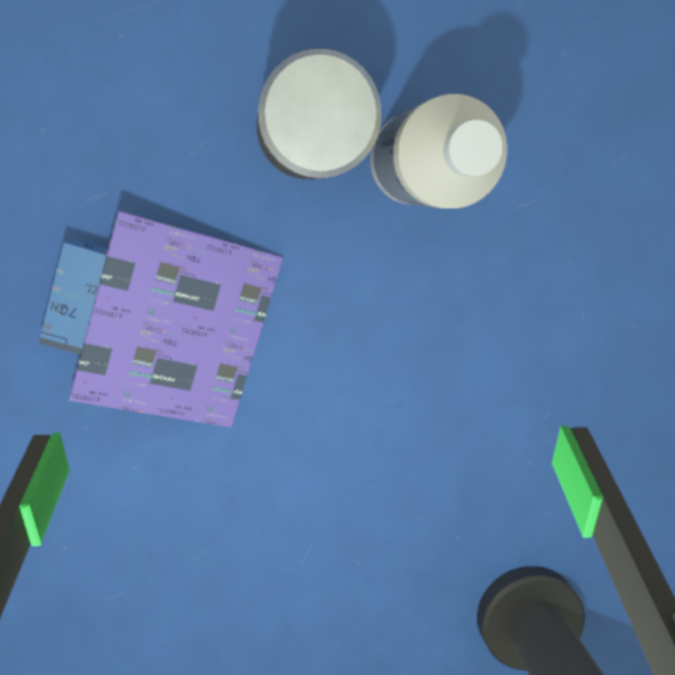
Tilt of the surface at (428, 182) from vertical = 35 degrees
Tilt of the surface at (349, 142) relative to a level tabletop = 0 degrees
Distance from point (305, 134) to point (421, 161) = 70 millimetres
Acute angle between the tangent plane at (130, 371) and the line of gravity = 73 degrees
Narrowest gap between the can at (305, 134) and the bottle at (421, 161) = 13 millimetres
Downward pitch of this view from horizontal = 76 degrees
